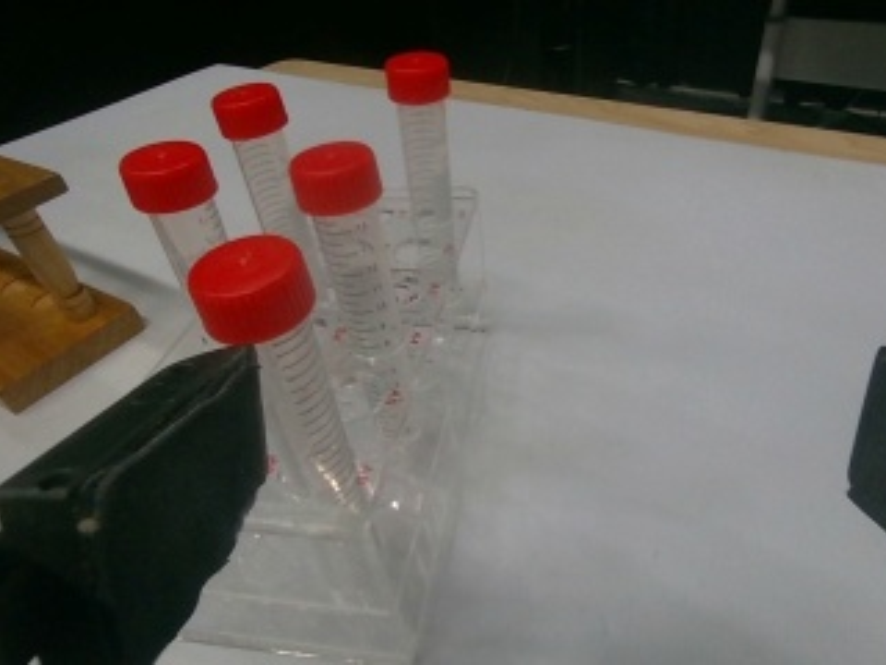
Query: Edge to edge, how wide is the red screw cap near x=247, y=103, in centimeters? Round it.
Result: Probably around 2 centimeters.
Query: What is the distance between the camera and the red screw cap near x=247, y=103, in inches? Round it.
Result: I'd estimate 7 inches.
